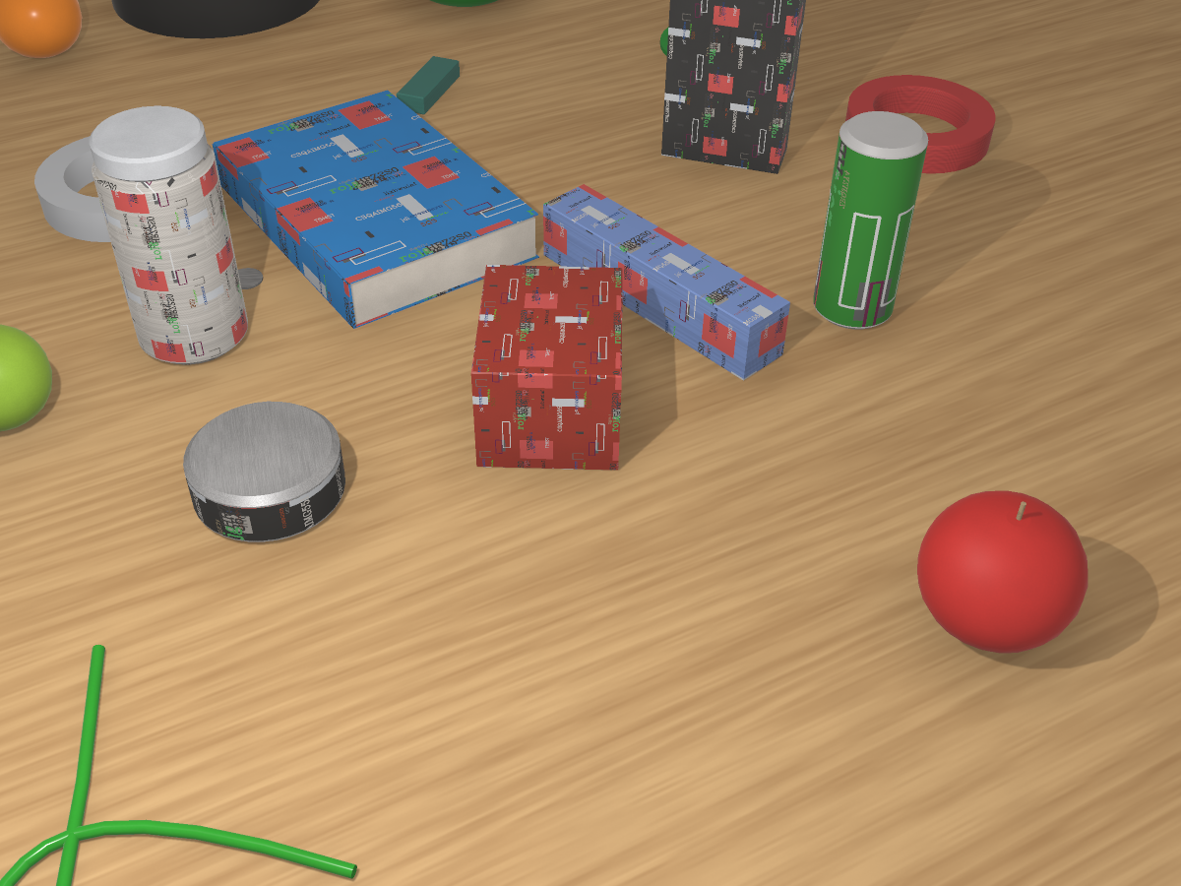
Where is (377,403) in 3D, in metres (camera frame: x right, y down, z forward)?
(-0.130, -0.024, 0.808)

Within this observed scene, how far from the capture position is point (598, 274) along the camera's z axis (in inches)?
31.04

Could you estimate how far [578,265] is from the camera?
0.901 metres

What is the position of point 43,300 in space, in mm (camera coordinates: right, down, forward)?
(-364, -95, 880)

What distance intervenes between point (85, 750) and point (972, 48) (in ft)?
3.090

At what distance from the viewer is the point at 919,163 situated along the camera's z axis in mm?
791

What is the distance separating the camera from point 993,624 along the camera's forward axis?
0.631 meters

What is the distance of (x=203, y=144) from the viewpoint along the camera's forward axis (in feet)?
2.483

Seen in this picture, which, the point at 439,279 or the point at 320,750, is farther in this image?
the point at 439,279

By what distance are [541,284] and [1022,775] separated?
37.7cm

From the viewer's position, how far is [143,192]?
742 millimetres

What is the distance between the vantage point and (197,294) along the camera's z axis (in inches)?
31.30

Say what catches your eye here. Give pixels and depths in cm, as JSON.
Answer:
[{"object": "block", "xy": [429, 84], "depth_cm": 107.8}]

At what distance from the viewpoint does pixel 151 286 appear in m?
0.785

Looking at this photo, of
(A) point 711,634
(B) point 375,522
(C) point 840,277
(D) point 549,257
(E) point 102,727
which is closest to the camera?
(E) point 102,727

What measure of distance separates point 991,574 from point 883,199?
10.68 inches

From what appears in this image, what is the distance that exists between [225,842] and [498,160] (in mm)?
596

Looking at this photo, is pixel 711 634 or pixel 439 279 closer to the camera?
pixel 711 634
